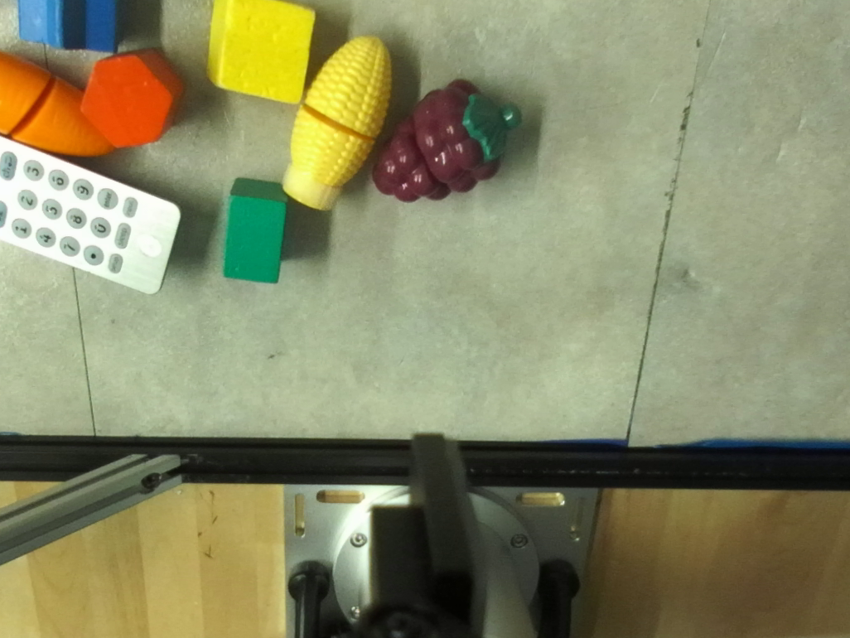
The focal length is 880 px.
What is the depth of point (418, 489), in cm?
13.0
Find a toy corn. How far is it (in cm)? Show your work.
Location: (338, 126)
Edge pixels: (300, 201), (378, 39)
Apparent span = √((378 − 300)² + (201 − 39)²) = 180 px
True span ≈ 7.8 cm
Distance = focal length × true span / apparent span = 880 × 7.8 / 180 = 38.1 cm
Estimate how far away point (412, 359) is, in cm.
48.7
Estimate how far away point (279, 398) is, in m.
0.499
